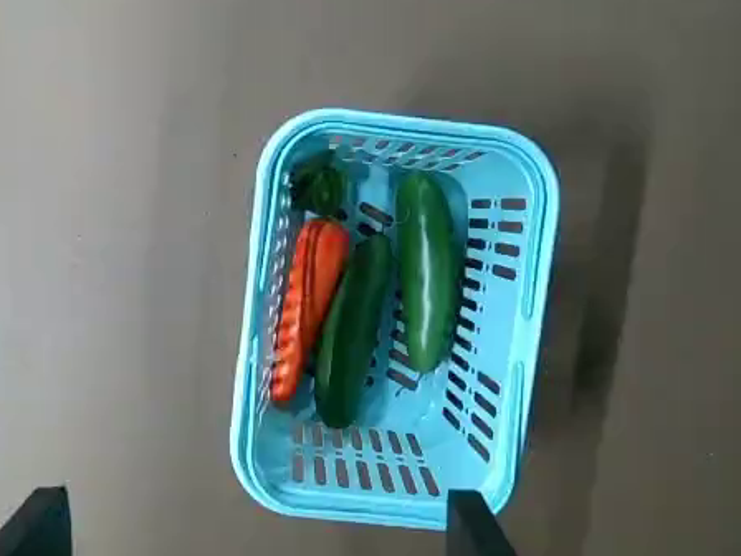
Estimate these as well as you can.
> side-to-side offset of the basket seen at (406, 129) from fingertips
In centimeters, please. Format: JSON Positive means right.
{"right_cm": 7.8}
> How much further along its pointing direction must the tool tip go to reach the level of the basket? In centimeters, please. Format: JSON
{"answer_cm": 27.8}
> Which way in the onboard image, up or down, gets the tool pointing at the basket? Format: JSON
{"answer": "up"}
